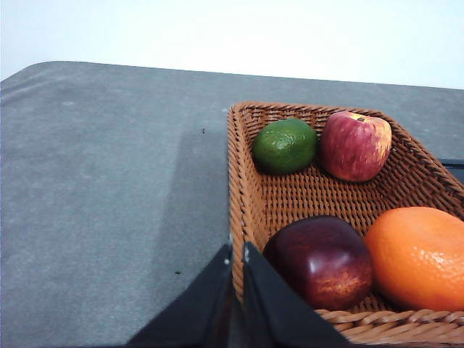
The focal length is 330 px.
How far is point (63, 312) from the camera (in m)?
0.223
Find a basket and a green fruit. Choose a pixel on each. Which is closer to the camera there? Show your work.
Basket: pixel (246, 182), depth ≈ 25.6 cm
Green fruit: pixel (284, 145), depth ≈ 33.3 cm
Comparison: 25.6 < 33.3
Closer to the camera: basket
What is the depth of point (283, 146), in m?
0.333
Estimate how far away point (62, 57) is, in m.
0.687
